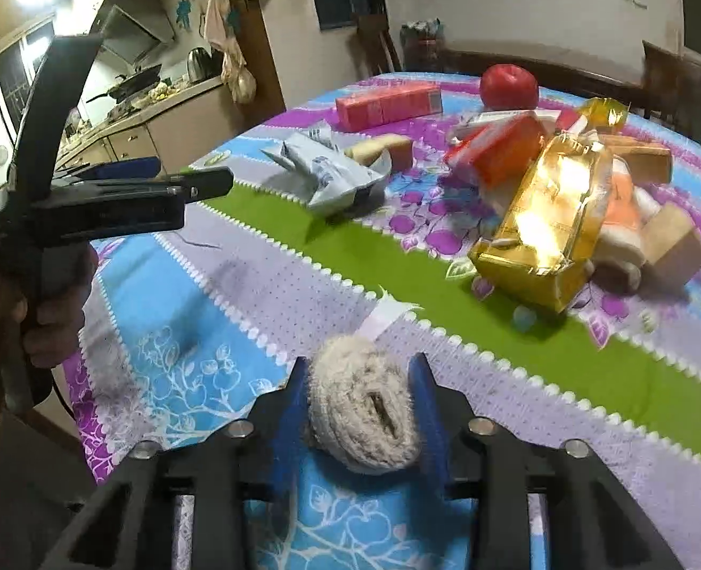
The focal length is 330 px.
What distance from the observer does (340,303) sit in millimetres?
177

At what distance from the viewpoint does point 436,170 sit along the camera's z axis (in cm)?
26.1

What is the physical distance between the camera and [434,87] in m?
0.352

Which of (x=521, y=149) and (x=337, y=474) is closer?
(x=337, y=474)

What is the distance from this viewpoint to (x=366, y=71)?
1627 mm

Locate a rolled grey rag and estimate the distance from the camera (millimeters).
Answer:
(359, 410), 104 millimeters

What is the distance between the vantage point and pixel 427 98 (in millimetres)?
357

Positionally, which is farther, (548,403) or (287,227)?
(287,227)

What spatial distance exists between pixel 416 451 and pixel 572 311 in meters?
0.112

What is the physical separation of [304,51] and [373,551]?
1.710 meters

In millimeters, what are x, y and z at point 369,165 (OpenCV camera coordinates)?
(15, -98, 256)

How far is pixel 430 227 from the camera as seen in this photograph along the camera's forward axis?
0.208 meters

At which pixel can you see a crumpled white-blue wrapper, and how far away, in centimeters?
(330, 175), 22.0 centimeters

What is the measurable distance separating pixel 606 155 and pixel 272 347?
0.207 m

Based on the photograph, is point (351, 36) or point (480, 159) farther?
point (351, 36)

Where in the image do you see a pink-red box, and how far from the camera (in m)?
(389, 103), 0.351 m

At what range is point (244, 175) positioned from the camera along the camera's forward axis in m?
0.330

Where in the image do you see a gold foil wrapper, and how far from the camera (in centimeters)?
[546,223], 13.2 centimeters

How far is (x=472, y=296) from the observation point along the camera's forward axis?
16.3 cm

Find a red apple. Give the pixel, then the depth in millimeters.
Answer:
(508, 85), 301 millimeters

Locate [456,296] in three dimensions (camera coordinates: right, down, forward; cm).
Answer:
(5.5, 0.6, 16.5)

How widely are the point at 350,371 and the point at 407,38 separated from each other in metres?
2.232
